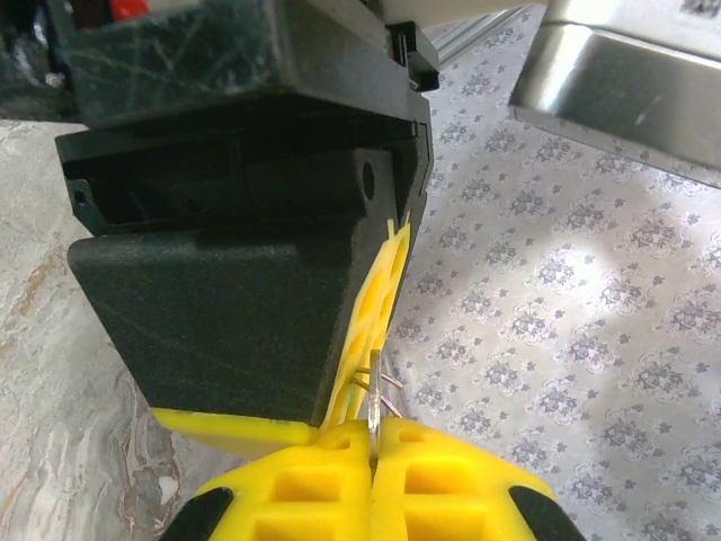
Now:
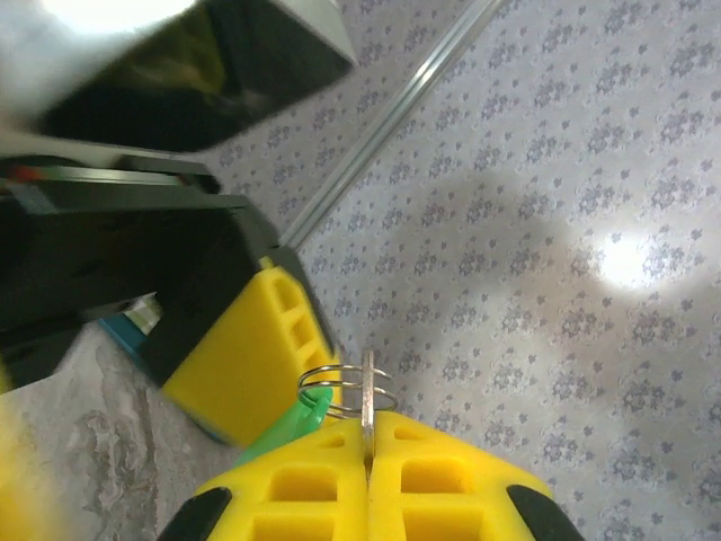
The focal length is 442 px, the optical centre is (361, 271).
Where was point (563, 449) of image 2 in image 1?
[532, 455]
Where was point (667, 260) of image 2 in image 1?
out of view
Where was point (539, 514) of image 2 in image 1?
on the gripper
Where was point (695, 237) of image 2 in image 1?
out of view
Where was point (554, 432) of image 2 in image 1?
[528, 437]
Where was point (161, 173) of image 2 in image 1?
moved
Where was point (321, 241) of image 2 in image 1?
hidden
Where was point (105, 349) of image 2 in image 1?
hidden
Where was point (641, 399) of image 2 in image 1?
[622, 437]
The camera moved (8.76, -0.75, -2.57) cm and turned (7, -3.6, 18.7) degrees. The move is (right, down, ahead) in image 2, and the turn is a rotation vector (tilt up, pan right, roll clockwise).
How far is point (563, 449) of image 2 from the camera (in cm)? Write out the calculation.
Same point in image 1: (532, 455)
Lens distortion: small
Without the rotation = (532, 455) rotated by (-7, 3.6, -18.7) degrees = (639, 451)
Disparity in x = 639 − 563 = 76 px
Pixels from centre = 639 − 361 = 278 px
Depth = (focal length × move right − pixels from centre × move ahead) / disparity = (442 × 8.76 − 278 × (-2.57)) / 76 = (3871.92 − (-714.46)) / 76 = 4586.38 / 76 = 60.3 cm
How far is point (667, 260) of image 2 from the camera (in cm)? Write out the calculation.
Same point in image 1: out of view, so can't triangulate
Depth by eye ≈ 55.9 cm
